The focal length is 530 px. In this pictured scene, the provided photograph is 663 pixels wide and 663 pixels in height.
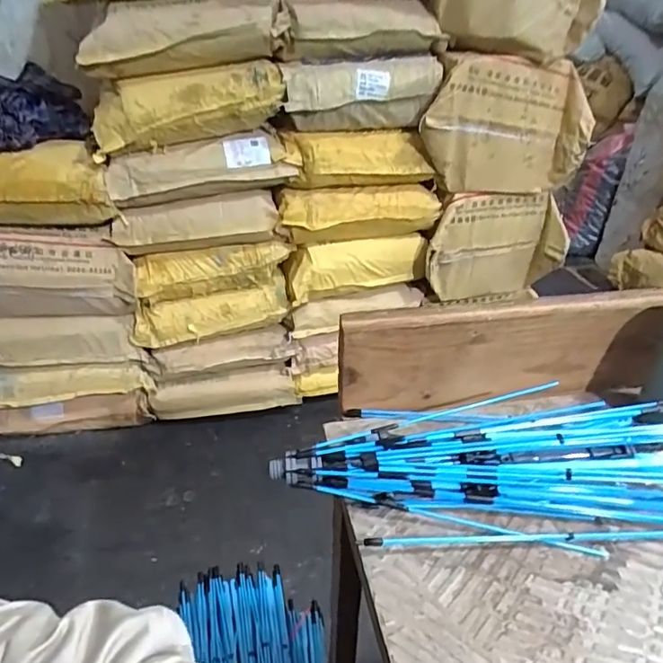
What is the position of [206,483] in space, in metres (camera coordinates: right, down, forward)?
(-0.323, 0.393, 1.358)

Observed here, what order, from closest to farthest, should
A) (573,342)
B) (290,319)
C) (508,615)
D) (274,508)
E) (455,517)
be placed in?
(508,615), (455,517), (573,342), (274,508), (290,319)

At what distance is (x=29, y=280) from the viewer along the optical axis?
122.3 centimetres

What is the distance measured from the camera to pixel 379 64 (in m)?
1.228

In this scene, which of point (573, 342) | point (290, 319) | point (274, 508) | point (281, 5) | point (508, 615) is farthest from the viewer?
point (290, 319)

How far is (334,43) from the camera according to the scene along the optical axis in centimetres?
118.8

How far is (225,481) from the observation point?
4.498 feet

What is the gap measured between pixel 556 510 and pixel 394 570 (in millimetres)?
127

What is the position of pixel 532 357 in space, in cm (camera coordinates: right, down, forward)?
(17.3, 2.2, 45.4)

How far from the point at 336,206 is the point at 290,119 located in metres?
0.231

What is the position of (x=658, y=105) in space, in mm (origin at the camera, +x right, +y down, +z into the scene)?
(1246, -860, 2003)

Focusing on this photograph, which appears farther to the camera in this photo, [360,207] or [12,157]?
[360,207]

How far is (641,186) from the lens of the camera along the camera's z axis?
6.693 feet

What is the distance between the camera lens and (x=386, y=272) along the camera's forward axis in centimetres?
147.3

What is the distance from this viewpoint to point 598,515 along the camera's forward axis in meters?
0.372

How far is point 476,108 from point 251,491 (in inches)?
42.15

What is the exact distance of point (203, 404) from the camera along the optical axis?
147.9 centimetres

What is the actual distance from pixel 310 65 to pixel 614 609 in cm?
117.2

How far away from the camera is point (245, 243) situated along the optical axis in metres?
1.359

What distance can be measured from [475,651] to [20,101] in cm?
127.4

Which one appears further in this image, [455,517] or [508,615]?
[455,517]

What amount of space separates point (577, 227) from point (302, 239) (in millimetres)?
1577

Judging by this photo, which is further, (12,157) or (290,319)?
(290,319)
